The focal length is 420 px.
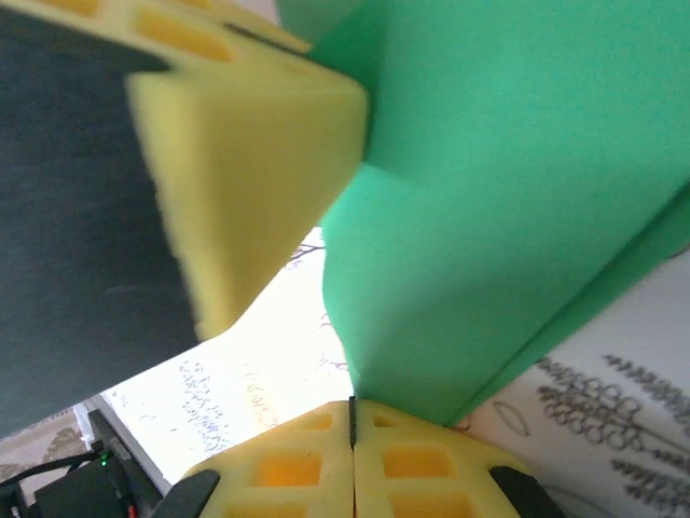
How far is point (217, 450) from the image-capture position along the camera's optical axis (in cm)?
17.9

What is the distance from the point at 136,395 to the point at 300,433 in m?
0.243

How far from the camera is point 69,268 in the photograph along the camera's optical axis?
0.041 meters

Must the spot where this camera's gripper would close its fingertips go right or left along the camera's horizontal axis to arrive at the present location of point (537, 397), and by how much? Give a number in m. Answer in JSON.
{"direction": "right", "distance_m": 0.027}

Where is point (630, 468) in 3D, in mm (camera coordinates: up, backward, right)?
(-27, -54, 37)

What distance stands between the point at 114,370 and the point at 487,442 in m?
0.057

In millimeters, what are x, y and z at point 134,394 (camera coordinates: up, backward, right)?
(-89, -275, -141)

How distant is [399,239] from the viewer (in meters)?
0.069

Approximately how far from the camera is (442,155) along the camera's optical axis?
0.194ft

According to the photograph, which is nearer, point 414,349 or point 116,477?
point 414,349

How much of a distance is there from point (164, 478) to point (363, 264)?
0.286 m

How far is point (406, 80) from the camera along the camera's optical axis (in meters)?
0.060

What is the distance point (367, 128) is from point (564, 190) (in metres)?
0.032

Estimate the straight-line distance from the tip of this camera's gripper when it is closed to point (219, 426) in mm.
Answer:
97

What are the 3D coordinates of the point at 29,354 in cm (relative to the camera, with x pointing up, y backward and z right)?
(-1.1, -4.7, -3.6)

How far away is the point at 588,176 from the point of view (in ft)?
0.153

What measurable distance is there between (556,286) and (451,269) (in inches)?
0.59

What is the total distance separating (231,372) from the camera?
0.470 ft

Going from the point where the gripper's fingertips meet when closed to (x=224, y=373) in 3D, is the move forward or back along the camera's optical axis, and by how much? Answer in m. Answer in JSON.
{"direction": "forward", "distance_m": 0.055}

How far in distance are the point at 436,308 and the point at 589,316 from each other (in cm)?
2.2

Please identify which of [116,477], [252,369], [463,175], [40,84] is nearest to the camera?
[40,84]

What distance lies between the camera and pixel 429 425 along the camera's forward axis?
7.5 centimetres

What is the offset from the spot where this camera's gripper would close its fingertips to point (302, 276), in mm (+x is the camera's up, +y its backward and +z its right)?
(31, -3, -12)

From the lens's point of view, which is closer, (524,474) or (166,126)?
(166,126)

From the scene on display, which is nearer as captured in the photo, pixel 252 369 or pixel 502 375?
pixel 502 375

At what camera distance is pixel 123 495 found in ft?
1.114

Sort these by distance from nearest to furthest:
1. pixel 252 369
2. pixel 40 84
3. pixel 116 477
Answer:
pixel 40 84 → pixel 252 369 → pixel 116 477
